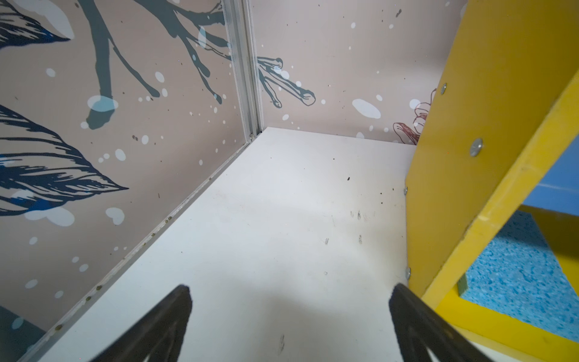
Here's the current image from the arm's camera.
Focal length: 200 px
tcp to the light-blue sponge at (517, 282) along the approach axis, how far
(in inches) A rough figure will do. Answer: 2 in.
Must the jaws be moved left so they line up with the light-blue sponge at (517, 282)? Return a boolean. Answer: False
